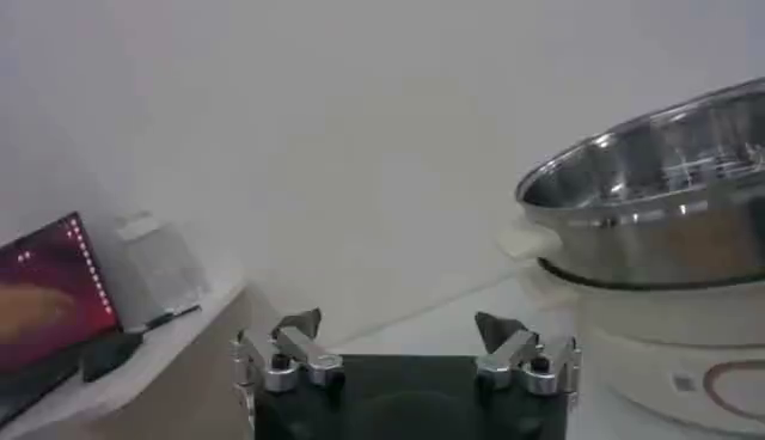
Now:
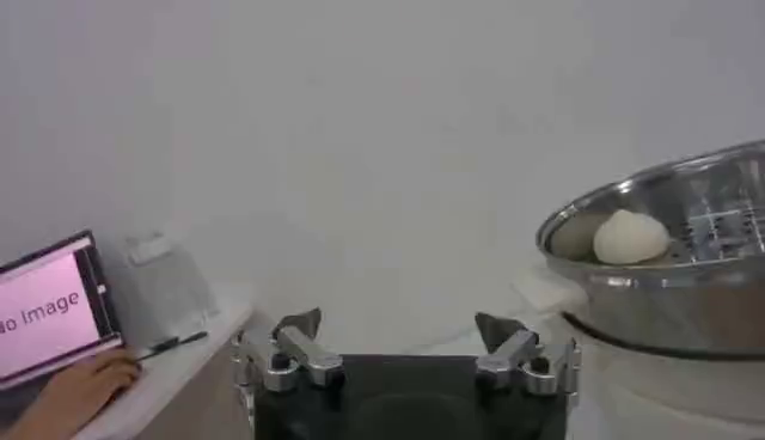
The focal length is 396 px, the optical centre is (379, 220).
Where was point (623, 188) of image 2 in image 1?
[601, 142]
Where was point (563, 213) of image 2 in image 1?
[543, 169]
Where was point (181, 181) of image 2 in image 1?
[165, 157]
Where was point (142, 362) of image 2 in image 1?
[137, 338]
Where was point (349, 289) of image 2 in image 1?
[339, 259]
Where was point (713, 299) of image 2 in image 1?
[675, 230]
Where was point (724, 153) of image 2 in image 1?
[696, 102]
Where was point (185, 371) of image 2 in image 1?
[179, 341]
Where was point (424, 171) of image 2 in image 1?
[408, 138]
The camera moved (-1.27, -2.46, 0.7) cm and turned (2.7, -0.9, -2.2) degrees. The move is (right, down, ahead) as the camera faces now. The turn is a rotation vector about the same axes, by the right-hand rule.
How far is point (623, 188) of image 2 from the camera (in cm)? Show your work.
In image 1: (601, 142)
Lens distortion: small
Without the rotation = (601, 142) rotated by (-2.7, 0.9, 2.2) degrees = (610, 169)
Shift in y = 169 - 188 = -19 px
Pixels from centre = 169 - 220 = -51 px
Depth = (focal length * move down - pixels from centre * move ahead) / shift = (396 * (-2.46) - (-51) * 0.7) / (-19) = (-974.16 - (-35.7)) / (-19) = -938.46 / (-19) = 49.4 cm
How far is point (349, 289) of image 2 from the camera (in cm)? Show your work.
In image 1: (339, 259)
Lens distortion: small
Without the rotation = (339, 259) rotated by (-2.7, 0.9, 2.2) degrees = (343, 276)
Shift in y = 276 - 289 = -13 px
Pixels from centre = 276 - 220 = 56 px
Depth = (focal length * move down - pixels from centre * move ahead) / shift = (396 * (-2.46) - 56 * 0.7) / (-13) = (-974.16 - 39.2) / (-13) = -1013.36 / (-13) = 78.0 cm
